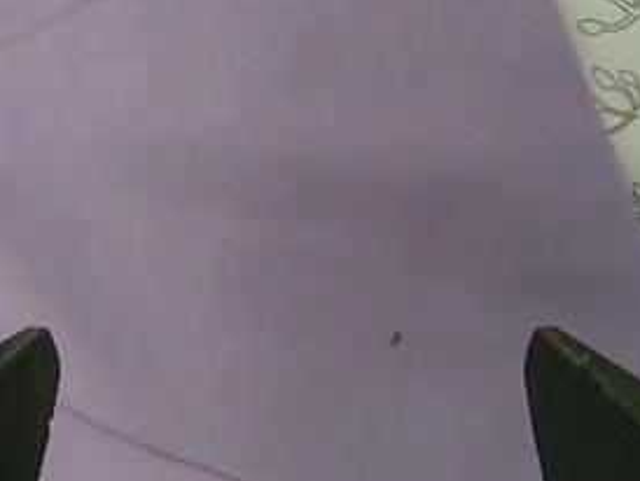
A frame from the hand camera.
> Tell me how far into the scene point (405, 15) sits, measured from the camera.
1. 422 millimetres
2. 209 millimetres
2.
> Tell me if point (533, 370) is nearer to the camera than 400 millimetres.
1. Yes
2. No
1.
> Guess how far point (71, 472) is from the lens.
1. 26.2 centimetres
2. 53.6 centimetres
1.
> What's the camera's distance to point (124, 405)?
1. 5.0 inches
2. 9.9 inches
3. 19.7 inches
2.
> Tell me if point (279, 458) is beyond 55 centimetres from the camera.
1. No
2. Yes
1.
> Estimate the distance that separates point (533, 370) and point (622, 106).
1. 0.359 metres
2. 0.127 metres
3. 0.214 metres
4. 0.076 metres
4.
